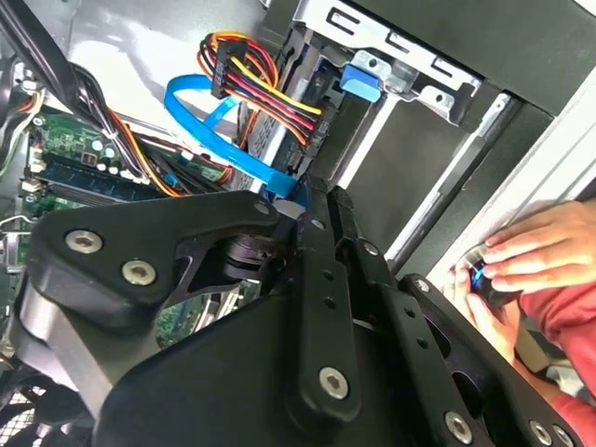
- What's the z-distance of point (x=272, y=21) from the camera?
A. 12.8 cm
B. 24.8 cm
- A
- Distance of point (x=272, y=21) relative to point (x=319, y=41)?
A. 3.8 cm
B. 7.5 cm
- A
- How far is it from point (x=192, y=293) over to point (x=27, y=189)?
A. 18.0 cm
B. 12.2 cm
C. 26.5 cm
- C
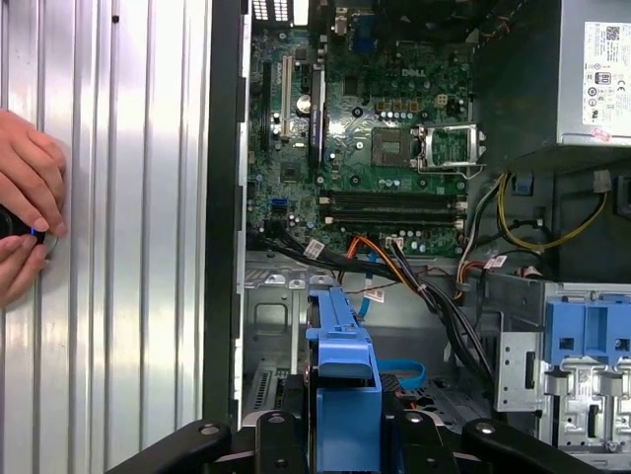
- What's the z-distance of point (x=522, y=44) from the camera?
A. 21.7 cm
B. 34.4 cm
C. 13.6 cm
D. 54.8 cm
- B
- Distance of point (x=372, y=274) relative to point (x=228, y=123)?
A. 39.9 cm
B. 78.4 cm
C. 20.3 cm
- C
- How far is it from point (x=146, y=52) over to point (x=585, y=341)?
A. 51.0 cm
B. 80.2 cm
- A
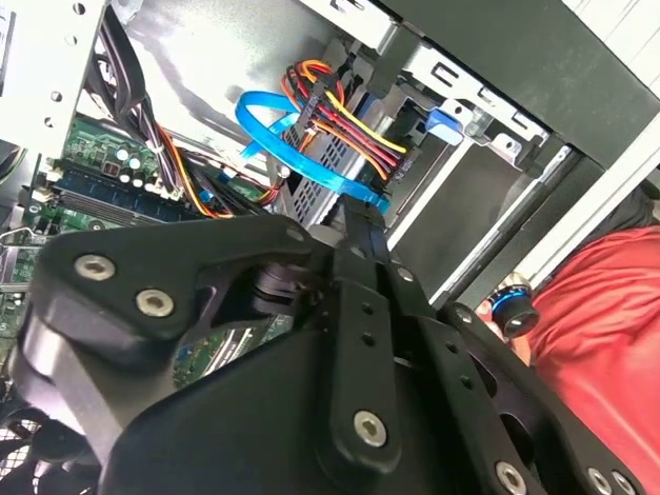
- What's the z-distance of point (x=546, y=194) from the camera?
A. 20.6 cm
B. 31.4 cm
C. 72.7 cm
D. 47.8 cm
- A
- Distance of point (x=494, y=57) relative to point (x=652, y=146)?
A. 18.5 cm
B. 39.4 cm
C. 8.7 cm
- B
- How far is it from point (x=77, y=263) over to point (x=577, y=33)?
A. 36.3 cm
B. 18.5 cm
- B
